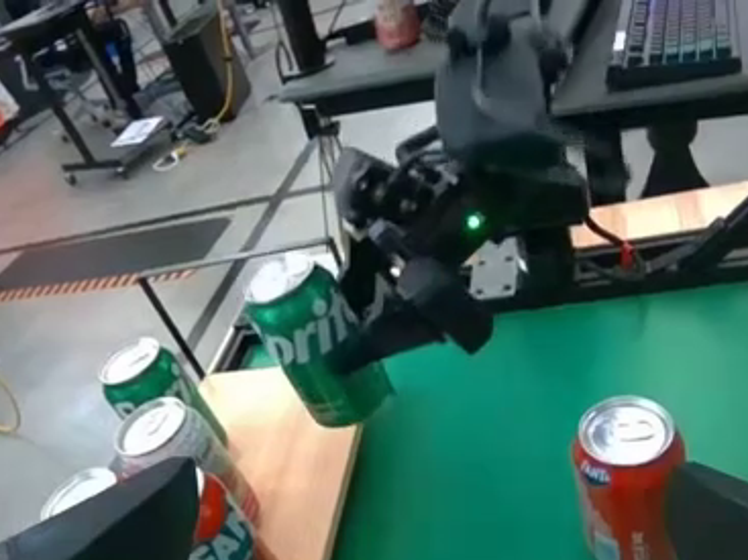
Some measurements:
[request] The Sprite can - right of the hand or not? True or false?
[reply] False.
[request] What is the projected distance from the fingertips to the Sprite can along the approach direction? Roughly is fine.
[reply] 13 inches.
